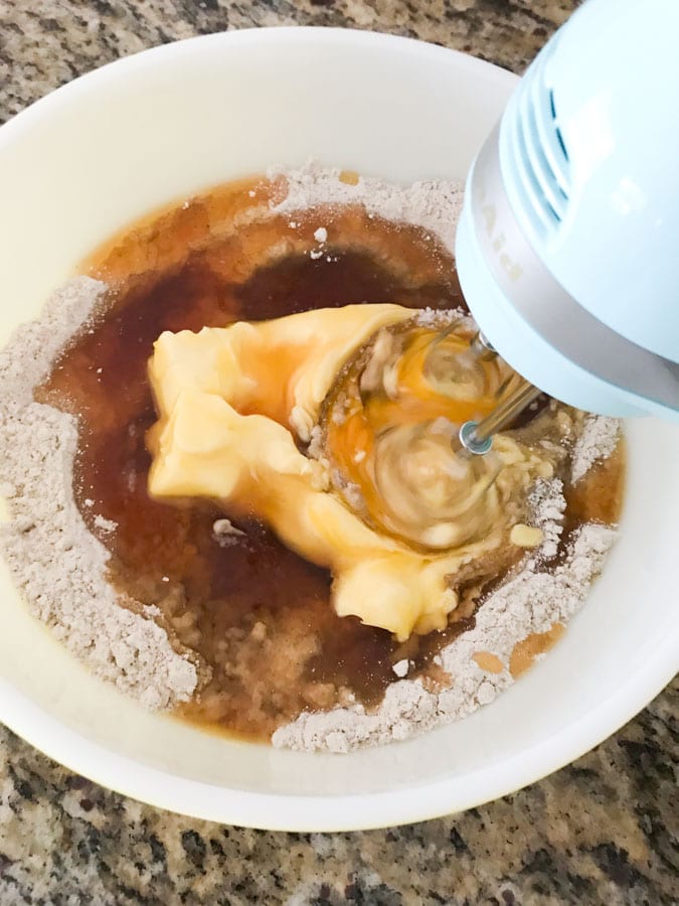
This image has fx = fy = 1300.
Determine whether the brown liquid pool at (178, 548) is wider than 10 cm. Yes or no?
Yes.
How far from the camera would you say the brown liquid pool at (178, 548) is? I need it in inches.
~18.5 in.
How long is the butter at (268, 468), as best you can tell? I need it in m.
~0.139 m.
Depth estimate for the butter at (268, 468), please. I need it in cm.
~46.3 cm.
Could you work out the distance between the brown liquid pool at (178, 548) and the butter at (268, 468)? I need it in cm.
~4.4 cm.
